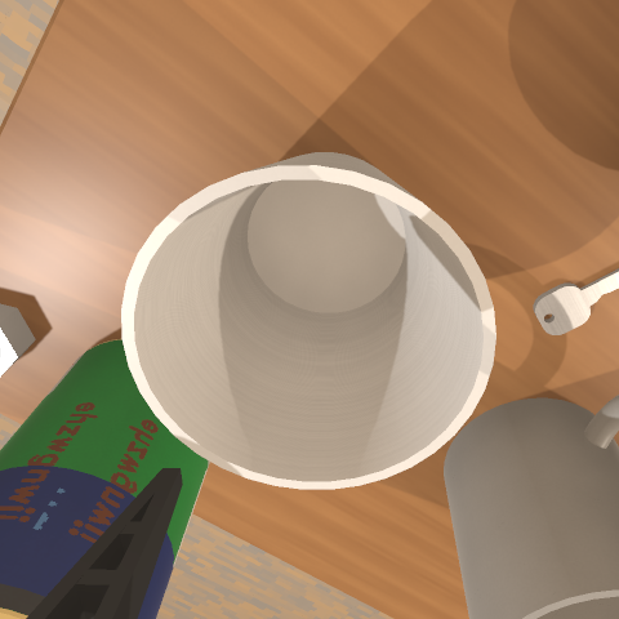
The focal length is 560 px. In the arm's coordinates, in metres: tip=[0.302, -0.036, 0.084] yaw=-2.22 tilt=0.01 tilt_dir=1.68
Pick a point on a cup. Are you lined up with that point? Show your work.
Cup: at (308, 325)
Going straight down, the gripper lands at: (394, 324)
Offset right in the image ≈ -0.030 m
Offset up in the image ≈ -0.008 m
Image right, in the arm's axes = (cos(yaw), sin(yaw)) = (cos(-2.22), sin(-2.22)) = (-0.605, -0.797)
Image up, in the arm's axes = (-sin(yaw), cos(yaw)) = (0.797, -0.605)
Move = offset right × image right + offset up × image up = -0.030 × (-0.605, -0.797) + (-0.008) × (0.797, -0.605) = (0.012, 0.029) m
Goal = tip + move = (0.302, -0.036) + (0.012, 0.029) = (0.314, -0.007) m
Distance to move = √(0.012² + 0.029²) = 0.031 m
Lined up (within 0.02 m)? 0.031 ≥ 0.02, so no
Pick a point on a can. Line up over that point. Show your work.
Can: at (49, 502)
Going straight down, the gripper lands at: (394, 324)
Offset right in the image ≈ -0.093 m
Offset up in the image ≈ -0.022 m
Image right, in the arm's axes = (cos(yaw), sin(yaw)) = (cos(-2.22), sin(-2.22)) = (-0.605, -0.797)
Image up, in the arm's axes = (-sin(yaw), cos(yaw)) = (0.797, -0.605)
Move = offset right × image right + offset up × image up = -0.093 × (-0.605, -0.797) + (-0.022) × (0.797, -0.605) = (0.039, 0.087) m
Goal = tip + move = (0.302, -0.036) + (0.039, 0.087) = (0.341, 0.051) m
Distance to move = √(0.039² + 0.087²) = 0.095 m
Lined up before moving (within 0.02 m)? 0.095 ≥ 0.02, so no
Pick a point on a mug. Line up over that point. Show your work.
Mug: at (570, 510)
Going straight down, the gripper lands at: (394, 324)
Offset right in the image ≈ 0.059 m
Offset up in the image ≈ -0.048 m
Image right, in the arm's axes = (cos(yaw), sin(yaw)) = (cos(-2.22), sin(-2.22)) = (-0.605, -0.797)
Image up, in the arm's axes = (-sin(yaw), cos(yaw)) = (0.797, -0.605)
Move = offset right × image right + offset up × image up = 0.059 × (-0.605, -0.797) + (-0.048) × (0.797, -0.605) = (-0.074, -0.018) m
Goal = tip + move = (0.302, -0.036) + (-0.074, -0.018) = (0.228, -0.054) m
Distance to move = √((-0.074)² + (-0.018)²) = 0.076 m
Lined up before moving (within 0.02 m)? 0.076 ≥ 0.02, so no
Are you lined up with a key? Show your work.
Key: at (578, 301)
Going straight down, the gripper lands at: (394, 324)
Offset right in the image ≈ 0.071 m
Offset up in the image ≈ 0.000 m
Image right, in the arm's axes = (cos(yaw), sin(yaw)) = (cos(-2.22), sin(-2.22)) = (-0.605, -0.797)
Image up, in the arm's axes = (-sin(yaw), cos(yaw)) = (0.797, -0.605)
Move = offset right × image right + offset up × image up = 0.071 × (-0.605, -0.797) + 0.000 × (0.797, -0.605) = (-0.043, -0.057) m
Goal = tip + move = (0.302, -0.036) + (-0.043, -0.057) = (0.259, -0.093) m
Distance to move = √((-0.043)² + (-0.057)²) = 0.071 m
Lined up (within 0.02 m)? 0.071 ≥ 0.02, so no
